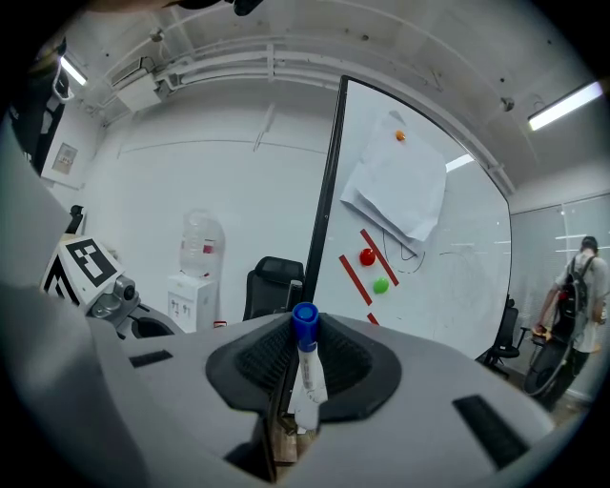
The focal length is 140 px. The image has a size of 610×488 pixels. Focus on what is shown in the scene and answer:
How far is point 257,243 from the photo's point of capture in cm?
114.4

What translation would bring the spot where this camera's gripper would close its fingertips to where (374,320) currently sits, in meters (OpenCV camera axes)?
(0.131, 0.093, 0.130)

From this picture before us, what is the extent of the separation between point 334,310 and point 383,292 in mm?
95

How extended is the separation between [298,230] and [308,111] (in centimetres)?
137.8

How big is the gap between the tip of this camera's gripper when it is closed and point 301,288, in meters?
0.109

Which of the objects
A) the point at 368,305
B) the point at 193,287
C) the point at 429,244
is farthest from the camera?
the point at 193,287

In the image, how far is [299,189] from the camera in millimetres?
1213

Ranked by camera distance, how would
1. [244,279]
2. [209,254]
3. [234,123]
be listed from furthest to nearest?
[234,123] → [244,279] → [209,254]

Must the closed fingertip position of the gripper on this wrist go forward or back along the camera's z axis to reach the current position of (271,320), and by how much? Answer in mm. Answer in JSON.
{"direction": "back", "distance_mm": 18}

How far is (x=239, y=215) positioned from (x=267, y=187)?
13.61 inches

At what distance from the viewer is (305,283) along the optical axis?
22.4 cm

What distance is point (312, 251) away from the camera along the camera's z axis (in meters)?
0.231

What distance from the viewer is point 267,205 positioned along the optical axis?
1179 mm

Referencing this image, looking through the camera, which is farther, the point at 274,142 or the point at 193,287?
the point at 274,142

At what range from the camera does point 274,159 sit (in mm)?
1222

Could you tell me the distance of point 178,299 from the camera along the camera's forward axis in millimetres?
782

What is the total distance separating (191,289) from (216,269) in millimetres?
282

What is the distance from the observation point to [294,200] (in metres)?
1.201

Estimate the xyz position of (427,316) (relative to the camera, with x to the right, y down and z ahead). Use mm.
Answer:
(279, 173, 256)

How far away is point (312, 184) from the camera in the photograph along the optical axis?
1226 millimetres

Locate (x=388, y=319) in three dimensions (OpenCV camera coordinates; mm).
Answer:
(158, 151, 241)

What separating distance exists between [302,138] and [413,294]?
155.5 centimetres

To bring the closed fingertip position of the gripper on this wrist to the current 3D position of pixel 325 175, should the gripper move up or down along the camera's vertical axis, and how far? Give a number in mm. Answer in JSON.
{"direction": "up", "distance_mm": 173}

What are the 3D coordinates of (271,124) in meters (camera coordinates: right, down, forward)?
(-0.388, -1.259, 1.253)

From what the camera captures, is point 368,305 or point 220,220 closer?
point 368,305

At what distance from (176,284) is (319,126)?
1928 millimetres

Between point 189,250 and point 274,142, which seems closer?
point 189,250
